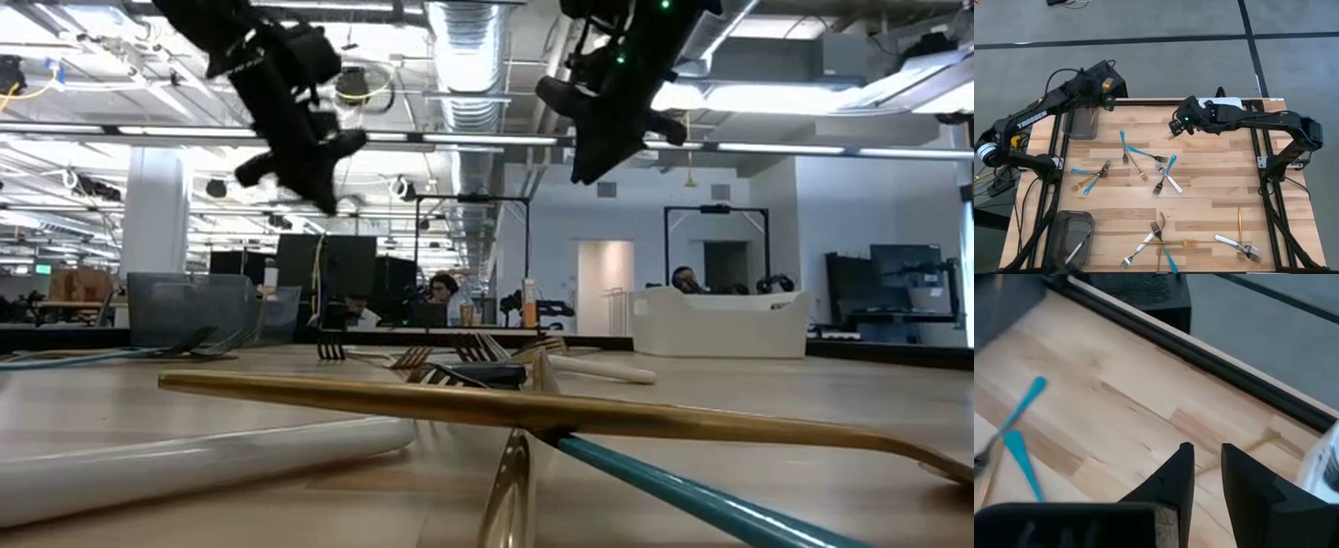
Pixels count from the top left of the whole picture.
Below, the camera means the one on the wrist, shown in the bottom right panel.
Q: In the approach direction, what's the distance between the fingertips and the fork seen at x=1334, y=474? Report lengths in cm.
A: About 15.2 centimetres.
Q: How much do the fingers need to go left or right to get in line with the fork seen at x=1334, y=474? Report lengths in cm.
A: 16.5 centimetres to the right.
